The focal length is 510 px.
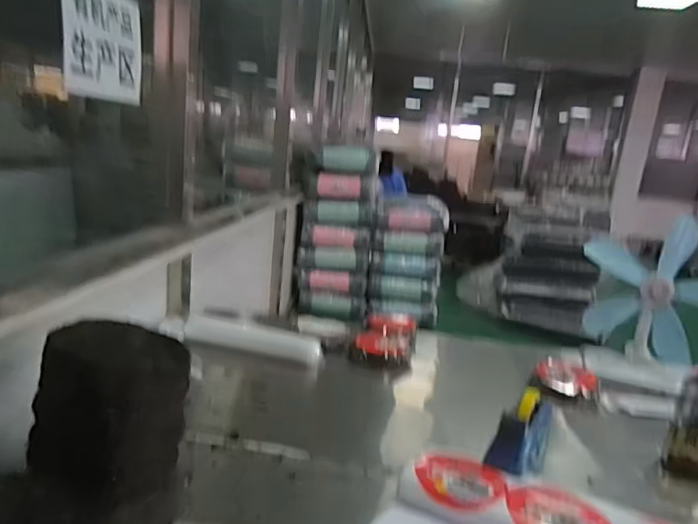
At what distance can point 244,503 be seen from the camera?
2.699ft

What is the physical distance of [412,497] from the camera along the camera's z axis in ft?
2.622

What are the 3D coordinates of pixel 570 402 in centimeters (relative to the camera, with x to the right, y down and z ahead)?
(54.9, 35.0, 127.8)

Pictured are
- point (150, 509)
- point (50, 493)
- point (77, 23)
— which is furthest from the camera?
point (77, 23)

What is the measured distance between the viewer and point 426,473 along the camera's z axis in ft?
2.712

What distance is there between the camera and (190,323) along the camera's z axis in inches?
55.41

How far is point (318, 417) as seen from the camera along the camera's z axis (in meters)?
1.287

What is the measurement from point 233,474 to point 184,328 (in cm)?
62.7

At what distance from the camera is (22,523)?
599 mm

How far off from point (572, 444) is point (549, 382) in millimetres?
159

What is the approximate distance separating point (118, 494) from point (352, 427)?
683mm

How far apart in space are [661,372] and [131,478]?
143.8 cm

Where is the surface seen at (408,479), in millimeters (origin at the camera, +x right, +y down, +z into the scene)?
(96, 350, 812)

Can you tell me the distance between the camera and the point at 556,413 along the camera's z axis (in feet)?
4.200

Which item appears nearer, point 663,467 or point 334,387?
point 663,467

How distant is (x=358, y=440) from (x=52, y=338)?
0.773 meters

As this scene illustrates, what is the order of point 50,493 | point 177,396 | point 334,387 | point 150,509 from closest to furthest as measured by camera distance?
point 50,493 < point 150,509 < point 177,396 < point 334,387

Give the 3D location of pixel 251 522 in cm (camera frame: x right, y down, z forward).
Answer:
(-15.8, 42.4, 80.7)

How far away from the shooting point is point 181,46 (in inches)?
54.64

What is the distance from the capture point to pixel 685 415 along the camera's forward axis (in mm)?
1038

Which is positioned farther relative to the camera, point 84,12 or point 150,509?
point 84,12

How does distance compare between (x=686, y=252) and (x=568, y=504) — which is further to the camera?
(x=686, y=252)

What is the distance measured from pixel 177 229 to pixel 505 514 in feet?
3.836
